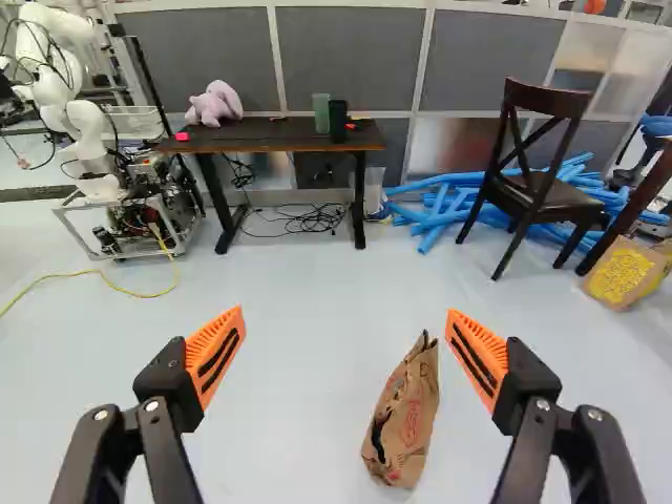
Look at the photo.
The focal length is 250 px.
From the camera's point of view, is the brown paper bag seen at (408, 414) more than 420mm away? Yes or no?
yes

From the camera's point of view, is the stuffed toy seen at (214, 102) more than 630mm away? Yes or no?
yes

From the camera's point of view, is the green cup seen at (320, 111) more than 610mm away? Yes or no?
yes

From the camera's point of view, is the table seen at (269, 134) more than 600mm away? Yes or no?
yes

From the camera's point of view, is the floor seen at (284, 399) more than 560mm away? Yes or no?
yes

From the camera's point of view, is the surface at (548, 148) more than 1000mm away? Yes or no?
yes

